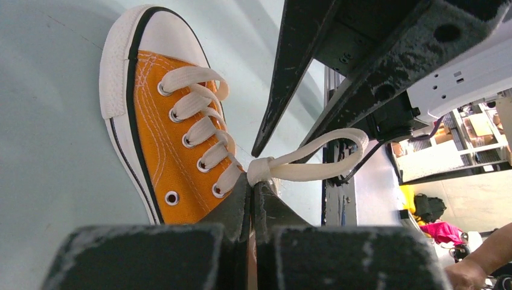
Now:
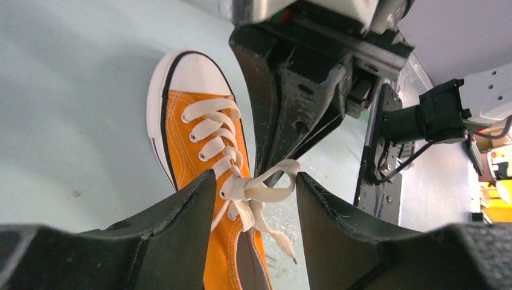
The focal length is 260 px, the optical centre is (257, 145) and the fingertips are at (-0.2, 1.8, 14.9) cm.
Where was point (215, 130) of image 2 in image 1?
[203, 108]
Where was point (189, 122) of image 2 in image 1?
[168, 95]
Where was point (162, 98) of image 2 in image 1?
[129, 60]
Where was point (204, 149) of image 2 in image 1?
[191, 131]
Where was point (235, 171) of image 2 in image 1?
[233, 159]
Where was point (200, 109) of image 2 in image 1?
[186, 76]
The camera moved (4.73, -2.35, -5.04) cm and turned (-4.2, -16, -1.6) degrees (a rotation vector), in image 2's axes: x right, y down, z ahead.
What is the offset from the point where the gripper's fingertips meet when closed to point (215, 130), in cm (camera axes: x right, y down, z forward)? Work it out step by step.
Match in image 1: (203, 108)
Lens distortion: small
Without the rotation = (203, 108) rotated by (4.2, 16, 1.6) degrees = (278, 89)
Shift in x = 278 - 215 = 63 px
Pixels from centre = 278 - 257 = 21 px
Depth = (focal length · move right - pixels from centre · move ahead) / shift = (260 · 4.73 - 21 · (-5.04)) / 63 = (1229.8 - (-105.84)) / 63 = 1335.64 / 63 = 21.2 cm
Right of the camera = (x - centre x) · depth / focal length = (215 - 257) · 21.2 / 260 = -3.4 cm
Down from the camera = (y - centre y) · depth / focal length = (130 - 145) · 21.2 / 260 = -1.2 cm
Offset = (right, down, depth) - fingertips = (-3.4, -1.2, 21.2) - (-0.2, 1.8, 14.9) = (-3.2, -3.0, 6.3) cm
Would the fingertips close on that exact spot? no
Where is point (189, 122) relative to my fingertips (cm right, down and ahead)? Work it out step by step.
Match in image 1: (168, 95)
Lens distortion: small
Without the rotation = (168, 95) rotated by (4.2, 16, 1.6) degrees = (245, 77)
Shift in x = 245 - 189 = 56 px
Pixels from centre = 245 - 257 = -12 px
Depth = (focal length · move right - pixels from centre · move ahead) / shift = (260 · 4.73 - (-12) · (-5.04)) / 56 = (1229.8 - 60.48) / 56 = 1169.32 / 56 = 20.9 cm
Right of the camera = (x - centre x) · depth / focal length = (189 - 257) · 20.9 / 260 = -5.5 cm
Down from the camera = (y - centre y) · depth / focal length = (122 - 145) · 20.9 / 260 = -1.8 cm
Offset = (right, down, depth) - fingertips = (-5.5, -1.8, 20.9) - (-0.2, 1.8, 14.9) = (-5.3, -3.6, 6.0) cm
Would the fingertips close on that exact spot? no
